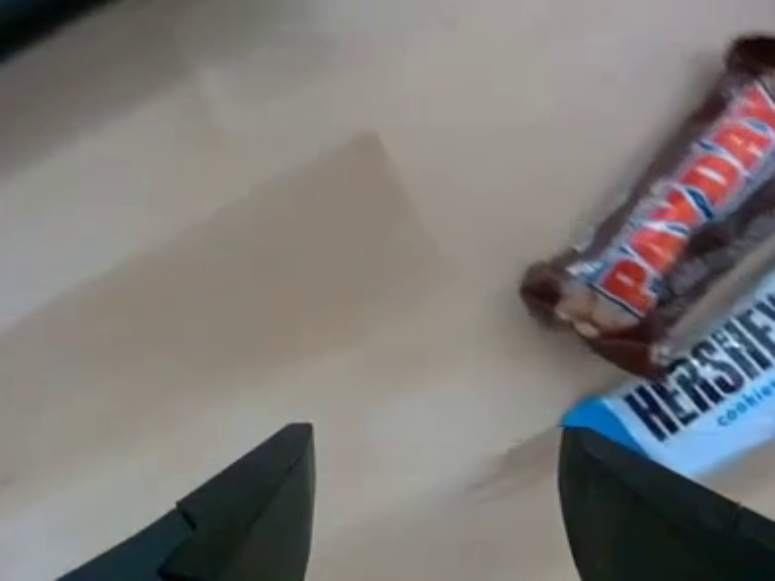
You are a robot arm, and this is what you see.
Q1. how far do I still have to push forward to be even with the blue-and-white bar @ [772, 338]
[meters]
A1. 0.048 m

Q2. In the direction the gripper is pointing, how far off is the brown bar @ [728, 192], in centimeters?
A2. 4.8 cm

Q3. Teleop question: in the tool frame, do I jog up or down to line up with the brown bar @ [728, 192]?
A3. up

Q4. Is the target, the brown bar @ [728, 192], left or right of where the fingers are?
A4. right

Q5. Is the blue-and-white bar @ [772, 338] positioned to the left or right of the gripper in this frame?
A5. right

